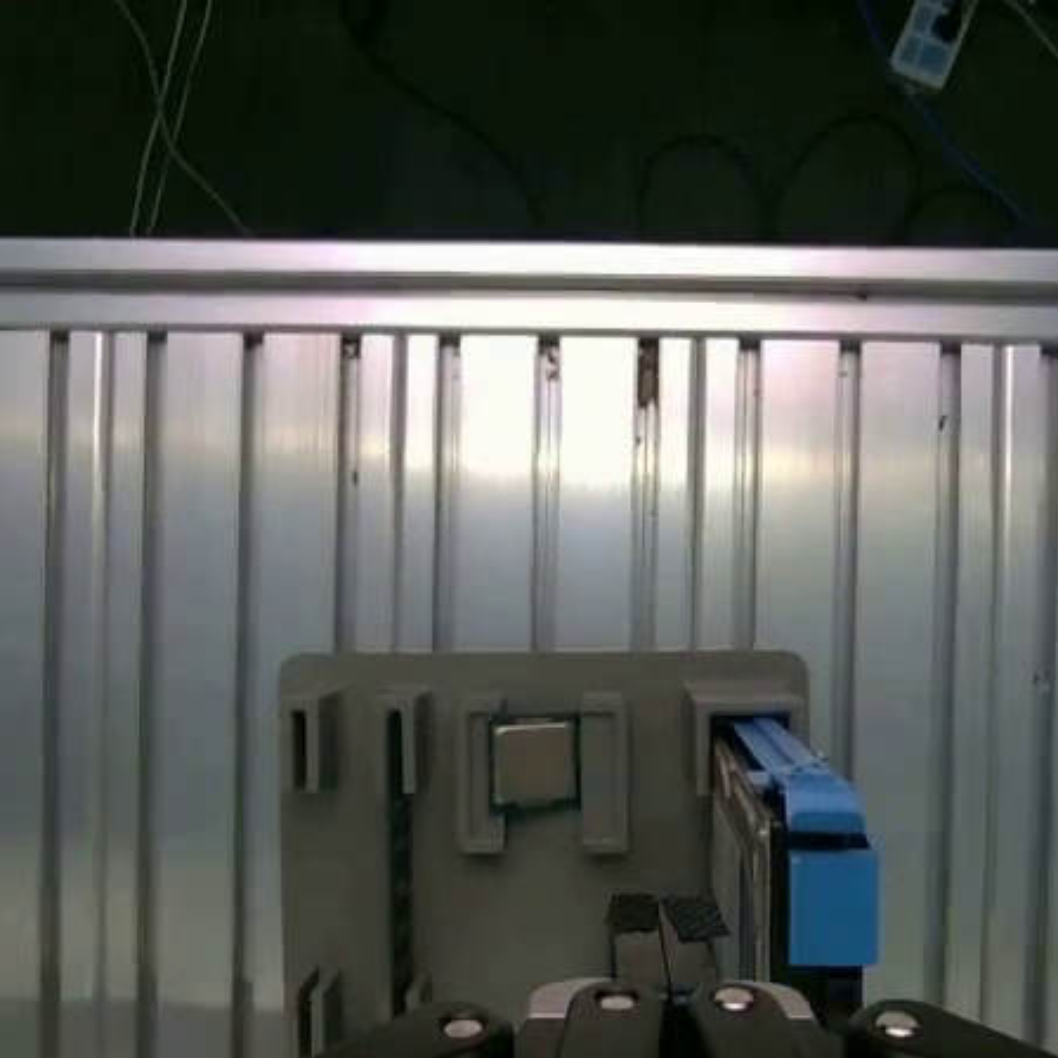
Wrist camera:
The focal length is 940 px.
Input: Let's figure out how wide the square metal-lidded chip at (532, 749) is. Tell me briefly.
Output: The true width of the square metal-lidded chip at (532, 749) is 3 centimetres.
